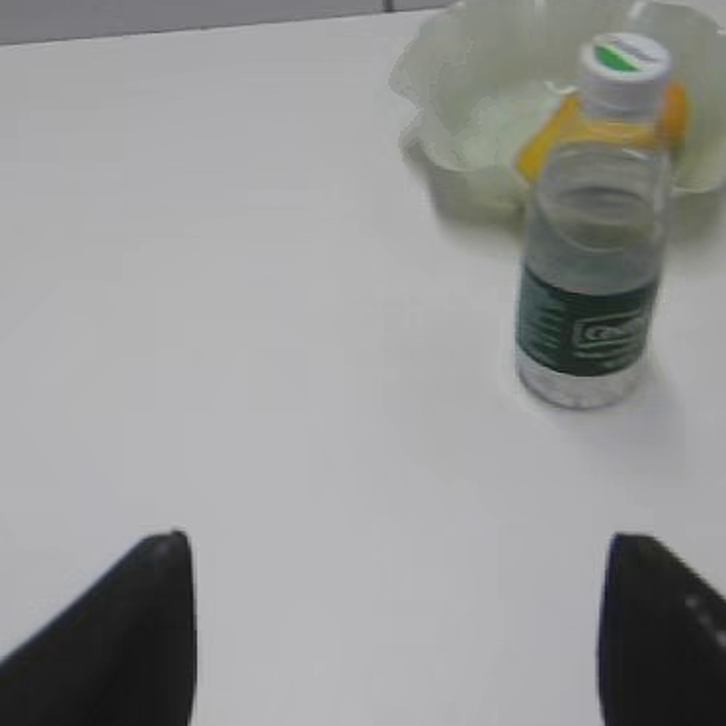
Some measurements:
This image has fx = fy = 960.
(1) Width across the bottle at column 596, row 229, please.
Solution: Looks like 5.3 centimetres.
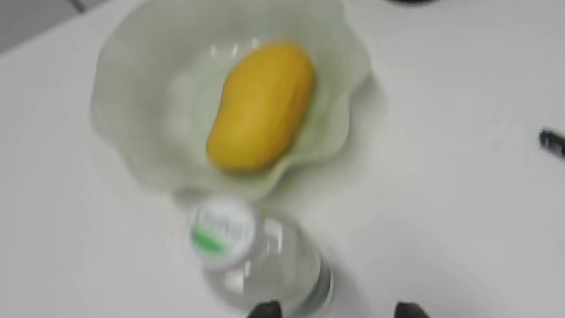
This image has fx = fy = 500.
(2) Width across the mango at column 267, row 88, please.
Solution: Looks like 6.1 centimetres.
